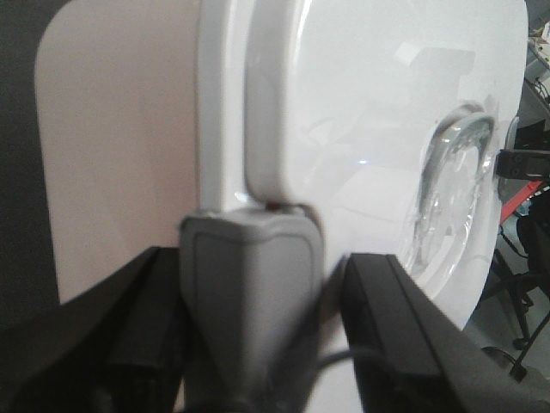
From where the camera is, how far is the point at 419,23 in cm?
12.9

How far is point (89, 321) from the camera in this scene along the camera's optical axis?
75 mm

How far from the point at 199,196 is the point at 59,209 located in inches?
2.90

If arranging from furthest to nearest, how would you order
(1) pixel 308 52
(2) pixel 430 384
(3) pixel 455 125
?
1. (3) pixel 455 125
2. (1) pixel 308 52
3. (2) pixel 430 384

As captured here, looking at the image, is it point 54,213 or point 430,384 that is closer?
point 430,384

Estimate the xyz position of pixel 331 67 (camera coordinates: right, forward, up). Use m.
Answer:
(0.015, 0.098, 0.028)

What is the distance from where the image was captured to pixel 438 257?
22.4 centimetres

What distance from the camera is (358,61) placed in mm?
107

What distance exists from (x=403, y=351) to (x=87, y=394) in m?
0.053

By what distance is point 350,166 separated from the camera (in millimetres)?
114

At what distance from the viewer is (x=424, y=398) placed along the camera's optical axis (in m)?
0.066

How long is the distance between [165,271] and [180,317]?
0.013 metres

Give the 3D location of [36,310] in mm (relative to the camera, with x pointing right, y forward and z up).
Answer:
(-139, 261, -74)

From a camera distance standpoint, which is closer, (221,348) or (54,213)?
(221,348)

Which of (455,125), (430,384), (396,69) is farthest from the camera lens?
(455,125)

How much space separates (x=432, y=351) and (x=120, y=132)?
0.288ft

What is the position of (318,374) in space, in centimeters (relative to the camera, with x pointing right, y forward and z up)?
(1.5, 12.4, -5.4)

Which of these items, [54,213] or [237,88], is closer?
[237,88]

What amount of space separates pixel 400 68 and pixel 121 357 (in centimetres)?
10.5

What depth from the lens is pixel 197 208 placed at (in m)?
0.096

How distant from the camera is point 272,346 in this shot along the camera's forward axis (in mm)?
94

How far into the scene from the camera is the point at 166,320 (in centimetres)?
8.2

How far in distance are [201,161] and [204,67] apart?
0.064 ft
